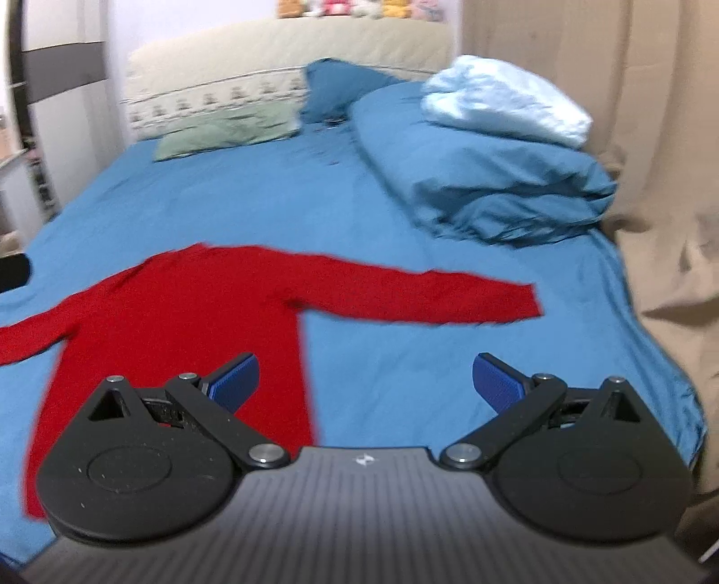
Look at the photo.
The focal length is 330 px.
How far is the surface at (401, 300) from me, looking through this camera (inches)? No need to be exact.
21 inches
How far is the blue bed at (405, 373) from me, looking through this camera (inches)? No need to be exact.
18 inches
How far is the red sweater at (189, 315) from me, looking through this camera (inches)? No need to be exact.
21 inches
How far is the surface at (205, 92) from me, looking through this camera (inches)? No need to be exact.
53 inches
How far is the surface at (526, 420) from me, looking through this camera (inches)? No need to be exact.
3 inches
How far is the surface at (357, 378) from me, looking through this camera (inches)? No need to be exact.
18 inches
